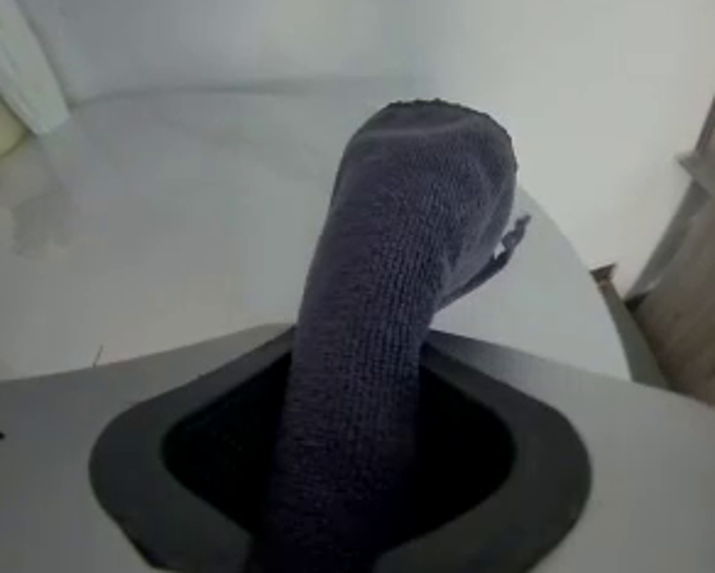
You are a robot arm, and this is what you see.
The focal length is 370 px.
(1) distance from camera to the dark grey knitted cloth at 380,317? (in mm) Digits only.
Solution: 88
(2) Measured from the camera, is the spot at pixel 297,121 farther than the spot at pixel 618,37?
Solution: No
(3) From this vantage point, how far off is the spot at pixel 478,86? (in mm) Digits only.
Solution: 439
